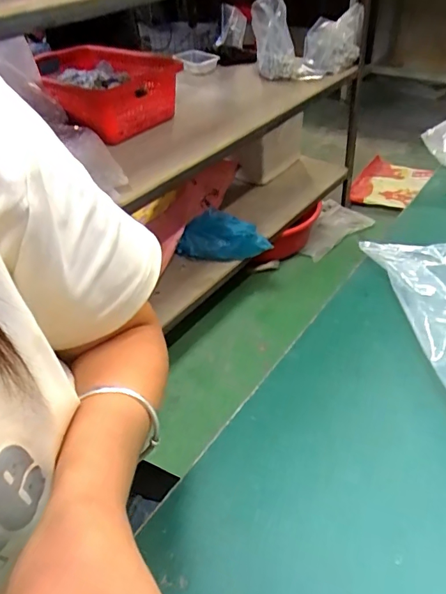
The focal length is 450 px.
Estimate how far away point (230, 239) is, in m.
1.347
